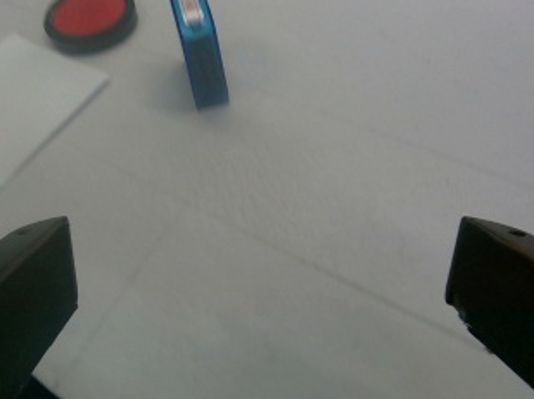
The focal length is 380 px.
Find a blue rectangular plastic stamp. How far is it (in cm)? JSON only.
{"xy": [203, 59], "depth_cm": 20.8}
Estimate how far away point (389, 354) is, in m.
0.159
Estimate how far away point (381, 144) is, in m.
0.211
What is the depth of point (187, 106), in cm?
24.0
